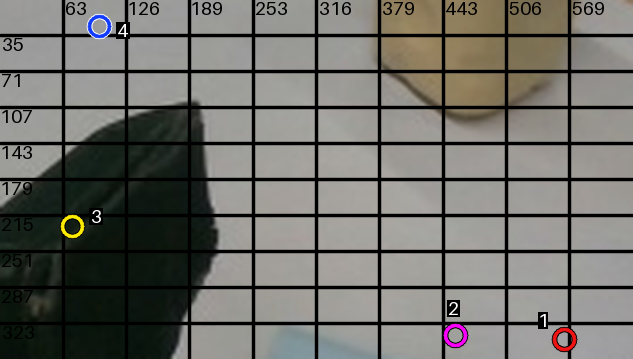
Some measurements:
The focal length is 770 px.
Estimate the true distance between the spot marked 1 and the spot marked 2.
43 mm
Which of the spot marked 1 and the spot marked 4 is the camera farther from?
the spot marked 4
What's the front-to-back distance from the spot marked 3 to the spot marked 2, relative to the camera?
220 mm
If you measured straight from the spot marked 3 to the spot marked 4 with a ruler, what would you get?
373 mm
